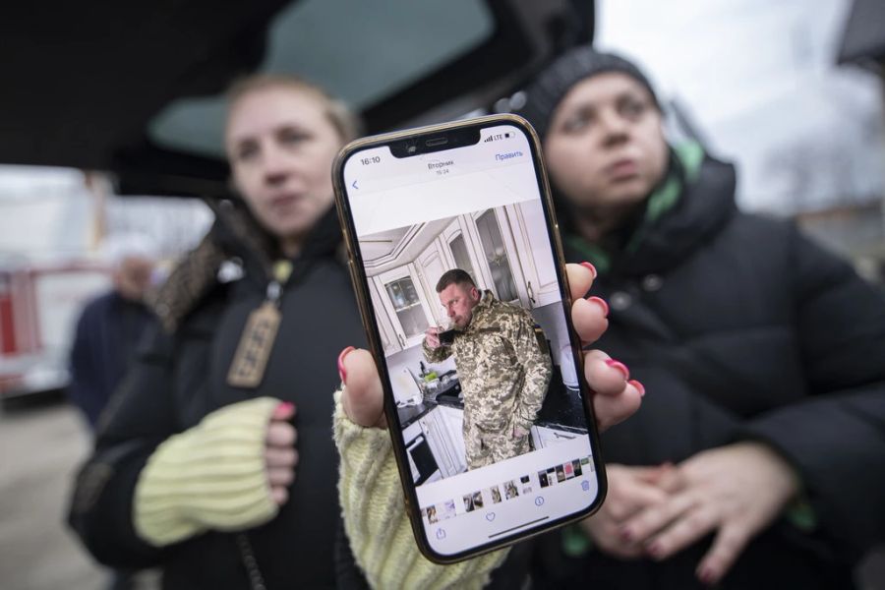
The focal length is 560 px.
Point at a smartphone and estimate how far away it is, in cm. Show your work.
Position in the image: (499, 339)
Opposite edges: (428, 127), (514, 540)
Span in the image = sqrt((514 - 428)**2 + (540 - 127)**2) = 422 px
Physical span ~ 14.3 cm
Depth = focal length * physical span / span in the image = 560 * 14.3 / 422 = 19.0 cm
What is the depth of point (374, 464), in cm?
19.9
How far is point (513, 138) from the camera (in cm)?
20.0
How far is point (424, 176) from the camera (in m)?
0.192
